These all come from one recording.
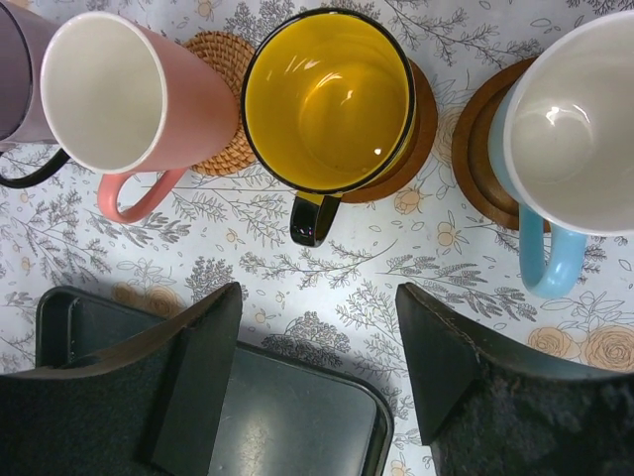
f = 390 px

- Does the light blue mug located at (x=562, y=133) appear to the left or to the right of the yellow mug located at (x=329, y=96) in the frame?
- right
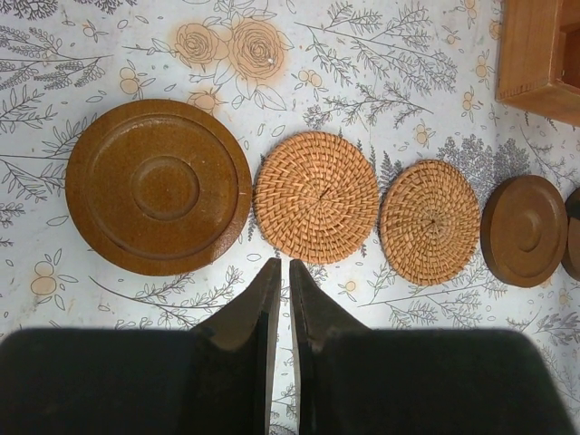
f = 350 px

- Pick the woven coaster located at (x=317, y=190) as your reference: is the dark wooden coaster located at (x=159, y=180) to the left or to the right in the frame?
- left
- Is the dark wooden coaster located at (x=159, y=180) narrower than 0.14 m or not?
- yes
